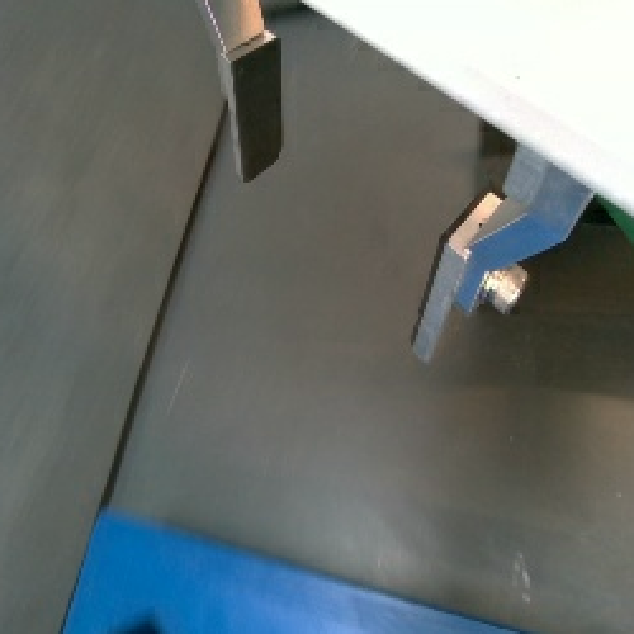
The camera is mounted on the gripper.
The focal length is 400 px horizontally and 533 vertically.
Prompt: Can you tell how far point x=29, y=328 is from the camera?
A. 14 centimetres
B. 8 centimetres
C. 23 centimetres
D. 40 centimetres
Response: C.

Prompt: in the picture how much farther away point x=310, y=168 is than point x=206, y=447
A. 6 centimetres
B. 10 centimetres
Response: A.

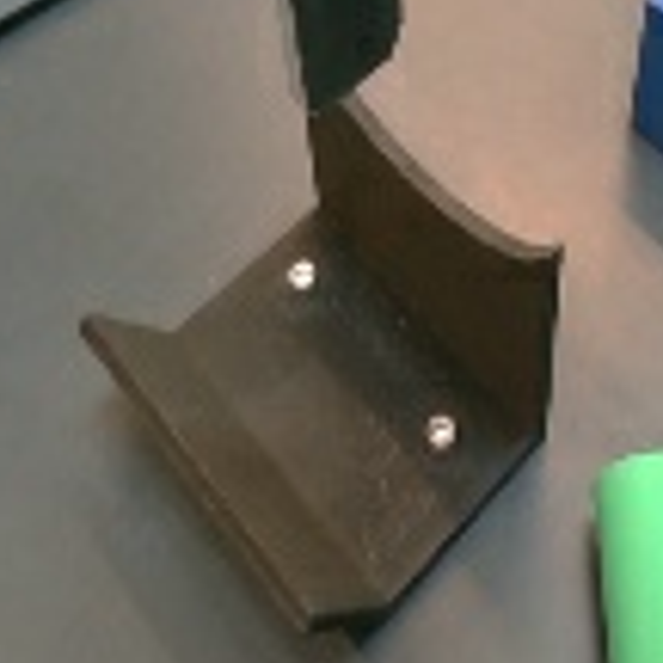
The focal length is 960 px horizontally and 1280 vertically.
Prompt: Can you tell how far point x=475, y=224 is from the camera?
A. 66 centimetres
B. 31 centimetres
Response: B.

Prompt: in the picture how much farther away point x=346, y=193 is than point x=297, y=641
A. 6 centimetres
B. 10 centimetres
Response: A.

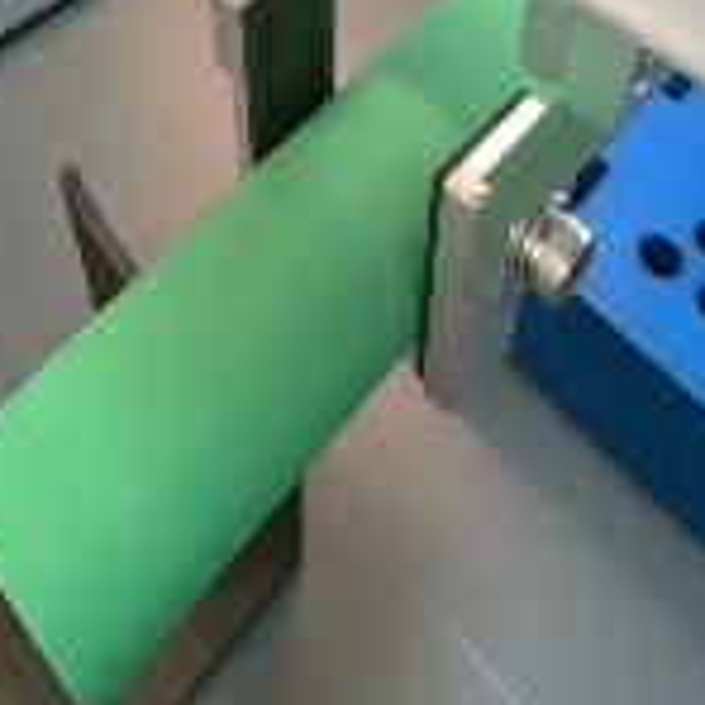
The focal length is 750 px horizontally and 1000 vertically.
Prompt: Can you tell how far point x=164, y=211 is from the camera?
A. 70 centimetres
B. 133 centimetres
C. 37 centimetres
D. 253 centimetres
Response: C.

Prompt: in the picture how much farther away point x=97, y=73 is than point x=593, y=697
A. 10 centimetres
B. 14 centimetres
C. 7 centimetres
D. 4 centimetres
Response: B.

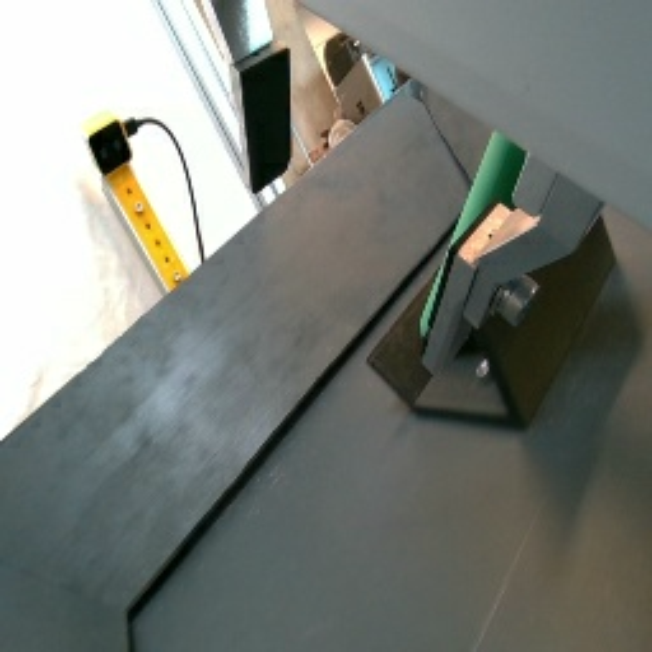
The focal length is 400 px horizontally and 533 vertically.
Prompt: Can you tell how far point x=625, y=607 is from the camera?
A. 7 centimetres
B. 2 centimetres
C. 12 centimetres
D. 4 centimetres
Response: C.

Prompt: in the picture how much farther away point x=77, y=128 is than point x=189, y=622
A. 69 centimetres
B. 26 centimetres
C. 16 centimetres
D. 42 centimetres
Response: B.

